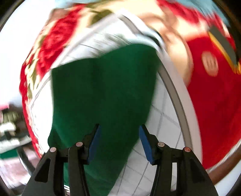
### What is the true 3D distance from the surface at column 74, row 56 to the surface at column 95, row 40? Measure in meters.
My estimate is 0.102 m.

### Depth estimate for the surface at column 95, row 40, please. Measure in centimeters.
Estimated at 27.4 cm.

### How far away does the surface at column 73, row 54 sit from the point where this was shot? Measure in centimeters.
It's 30.7 cm away.

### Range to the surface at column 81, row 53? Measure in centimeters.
Depth: 29.0 cm.

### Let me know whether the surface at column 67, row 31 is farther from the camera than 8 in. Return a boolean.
True

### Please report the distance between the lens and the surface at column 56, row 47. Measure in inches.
Approximately 15.4 in.

